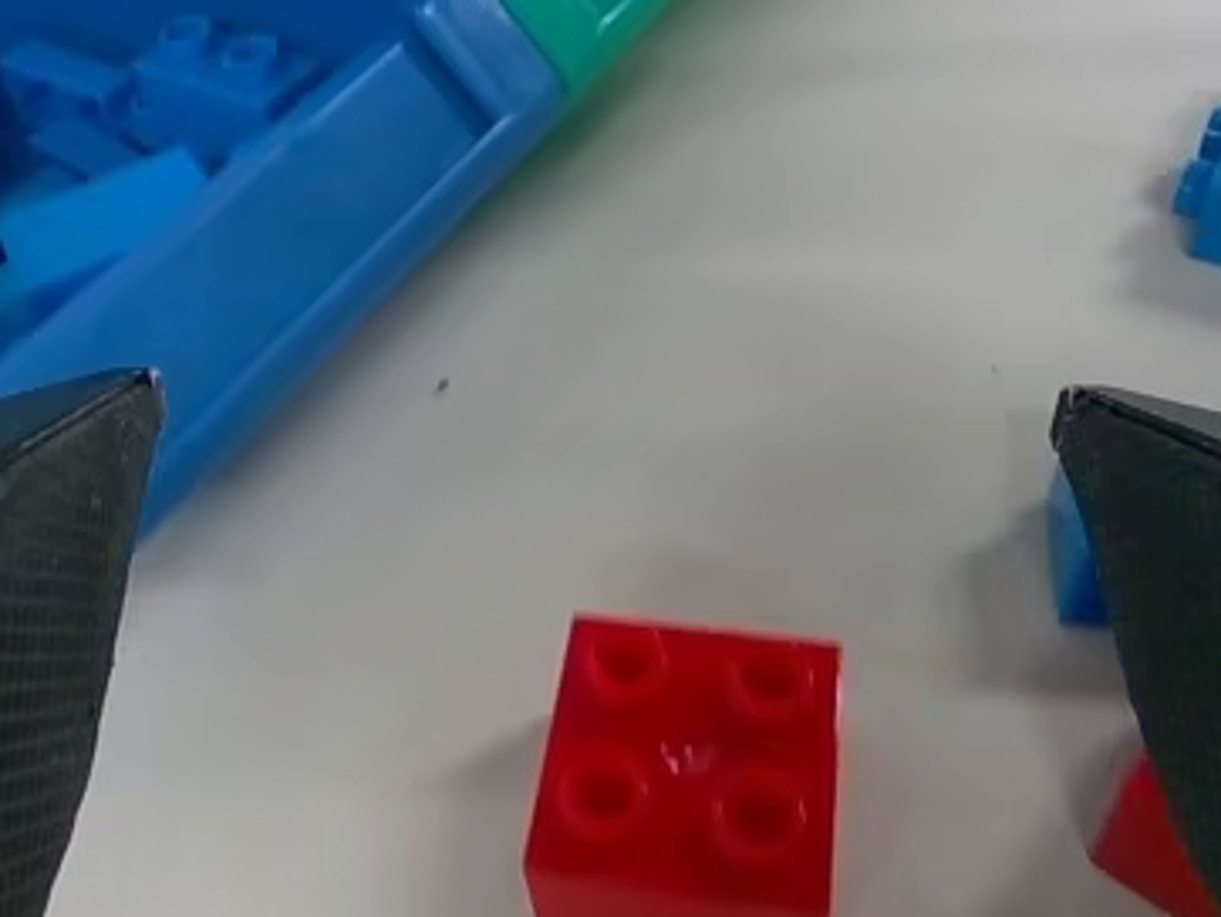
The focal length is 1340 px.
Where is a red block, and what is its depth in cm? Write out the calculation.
Position in the image: (683, 790)
Edges: (538, 783), (837, 813)
Span in pixels = sqrt((837 - 538)^2 + (813 - 783)^2) = 301 px
Actual span: about 3.1 cm
Distance = focal length * actual span / span in pixels = 1340 * 3.1 / 301 = 13.8 cm
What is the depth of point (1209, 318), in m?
0.204
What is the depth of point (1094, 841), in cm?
14.8
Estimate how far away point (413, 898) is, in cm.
15.6
